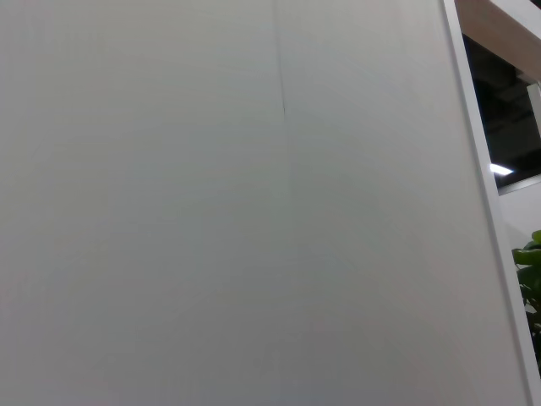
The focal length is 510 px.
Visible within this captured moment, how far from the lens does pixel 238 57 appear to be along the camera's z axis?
0.574 meters

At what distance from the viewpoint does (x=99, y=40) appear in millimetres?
496

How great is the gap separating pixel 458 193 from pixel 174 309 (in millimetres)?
438

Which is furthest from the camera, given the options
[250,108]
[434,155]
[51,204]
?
[434,155]

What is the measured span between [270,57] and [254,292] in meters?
0.272

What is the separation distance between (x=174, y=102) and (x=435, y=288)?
39.8 centimetres

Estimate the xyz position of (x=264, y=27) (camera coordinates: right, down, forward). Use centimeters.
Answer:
(-1.4, -20.7, 60.3)

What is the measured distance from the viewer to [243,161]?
54.6 centimetres

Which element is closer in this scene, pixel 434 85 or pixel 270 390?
pixel 270 390

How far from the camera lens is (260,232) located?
54.0 cm

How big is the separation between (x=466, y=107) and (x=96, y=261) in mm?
570

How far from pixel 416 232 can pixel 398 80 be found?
208 mm

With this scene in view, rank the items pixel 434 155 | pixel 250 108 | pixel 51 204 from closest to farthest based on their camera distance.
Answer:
1. pixel 51 204
2. pixel 250 108
3. pixel 434 155

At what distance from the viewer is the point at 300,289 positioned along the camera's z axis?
553 mm

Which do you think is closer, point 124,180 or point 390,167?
point 124,180

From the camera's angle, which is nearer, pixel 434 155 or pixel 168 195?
pixel 168 195

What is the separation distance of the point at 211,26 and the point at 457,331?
0.482 metres

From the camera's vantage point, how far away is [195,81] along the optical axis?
538 mm

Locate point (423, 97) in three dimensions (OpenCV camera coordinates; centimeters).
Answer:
(20.6, -14.9, 71.9)

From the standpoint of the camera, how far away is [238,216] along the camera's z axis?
52.9 centimetres

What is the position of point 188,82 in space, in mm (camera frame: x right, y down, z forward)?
(-91, -126, 533)

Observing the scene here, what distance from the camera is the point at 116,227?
0.462 m

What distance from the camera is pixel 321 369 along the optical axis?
55.1 cm
